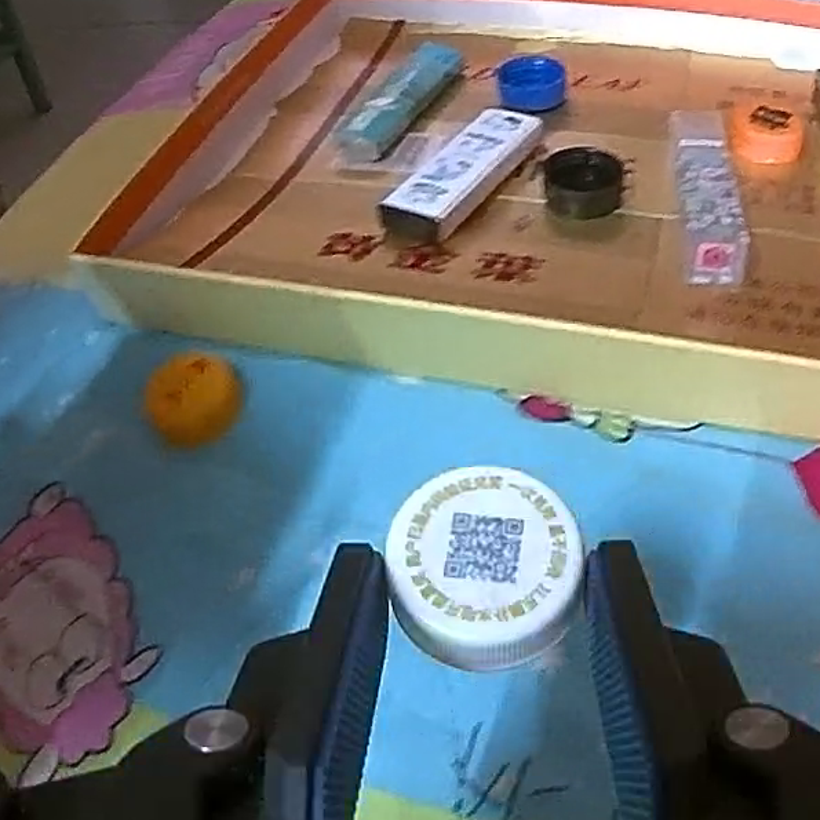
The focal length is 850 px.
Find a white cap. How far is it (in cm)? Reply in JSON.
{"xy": [480, 553], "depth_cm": 11.9}
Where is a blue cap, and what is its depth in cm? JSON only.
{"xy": [534, 86], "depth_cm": 35.5}
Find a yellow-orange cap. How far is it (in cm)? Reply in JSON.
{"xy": [196, 397], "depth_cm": 24.6}
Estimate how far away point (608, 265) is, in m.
0.277
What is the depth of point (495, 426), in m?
0.244
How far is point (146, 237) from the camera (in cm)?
29.5
